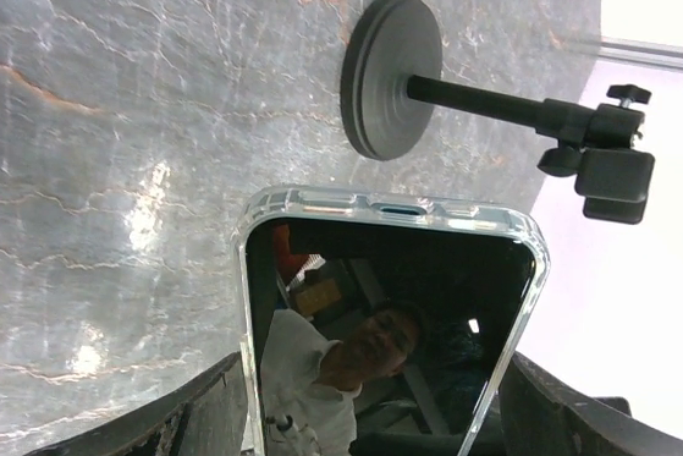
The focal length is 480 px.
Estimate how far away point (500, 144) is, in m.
0.600
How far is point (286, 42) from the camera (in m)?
0.259
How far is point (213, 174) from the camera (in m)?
0.252
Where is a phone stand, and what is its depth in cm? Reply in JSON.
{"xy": [391, 70], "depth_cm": 32.1}
